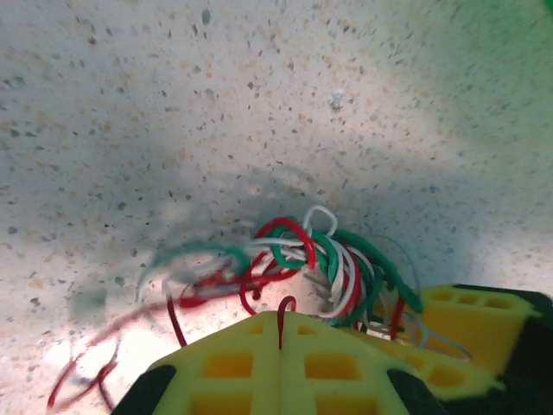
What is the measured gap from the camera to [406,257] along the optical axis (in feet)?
0.580

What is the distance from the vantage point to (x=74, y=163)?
0.382 ft

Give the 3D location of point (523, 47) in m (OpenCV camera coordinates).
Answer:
(0.140, -0.090, 0.188)

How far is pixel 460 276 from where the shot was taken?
19.3cm

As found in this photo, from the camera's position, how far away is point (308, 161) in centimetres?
14.9

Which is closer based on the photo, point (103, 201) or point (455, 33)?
point (103, 201)

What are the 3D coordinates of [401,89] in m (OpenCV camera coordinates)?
(0.060, -0.057, 0.162)

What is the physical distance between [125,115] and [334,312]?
11.9 centimetres

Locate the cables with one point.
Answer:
(320, 259)

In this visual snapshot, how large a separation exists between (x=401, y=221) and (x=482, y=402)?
0.306ft

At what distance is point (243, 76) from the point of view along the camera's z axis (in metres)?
0.134

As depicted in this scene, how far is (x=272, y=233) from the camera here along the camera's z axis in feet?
0.467

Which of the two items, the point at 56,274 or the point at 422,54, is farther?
the point at 422,54

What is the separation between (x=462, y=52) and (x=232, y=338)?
0.597 feet

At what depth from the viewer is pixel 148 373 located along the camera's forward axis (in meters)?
0.062

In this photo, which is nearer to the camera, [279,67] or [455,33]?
[279,67]

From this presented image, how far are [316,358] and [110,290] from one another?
0.295ft

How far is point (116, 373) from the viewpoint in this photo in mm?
130
